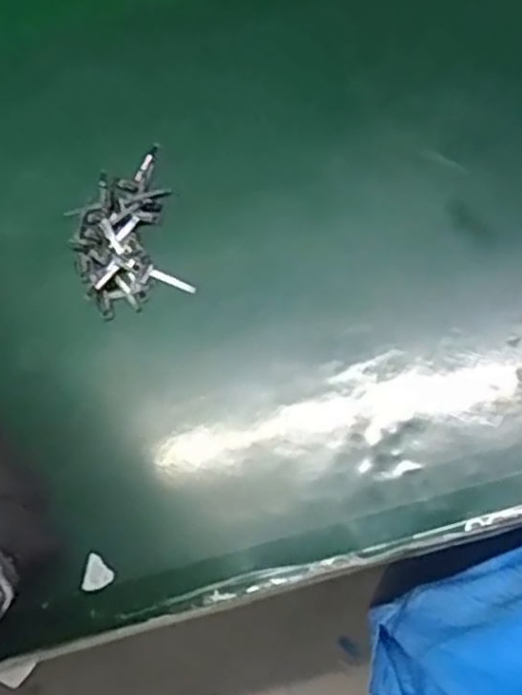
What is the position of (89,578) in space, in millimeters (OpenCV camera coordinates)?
(-90, 125, 443)

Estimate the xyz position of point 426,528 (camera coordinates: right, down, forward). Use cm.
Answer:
(9.4, 10.0, 42.3)

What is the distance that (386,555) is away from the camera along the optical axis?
1.387ft

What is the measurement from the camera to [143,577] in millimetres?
444

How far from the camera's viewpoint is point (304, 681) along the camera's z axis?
43.74 inches

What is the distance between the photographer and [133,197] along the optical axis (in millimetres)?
486

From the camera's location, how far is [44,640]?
1.438 ft

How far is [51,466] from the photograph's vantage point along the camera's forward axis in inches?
18.71

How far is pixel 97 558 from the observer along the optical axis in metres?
0.447

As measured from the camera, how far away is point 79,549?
443mm

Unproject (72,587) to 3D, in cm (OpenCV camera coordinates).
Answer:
(-9.9, 12.9, 44.3)

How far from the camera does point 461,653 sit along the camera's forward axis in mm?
400
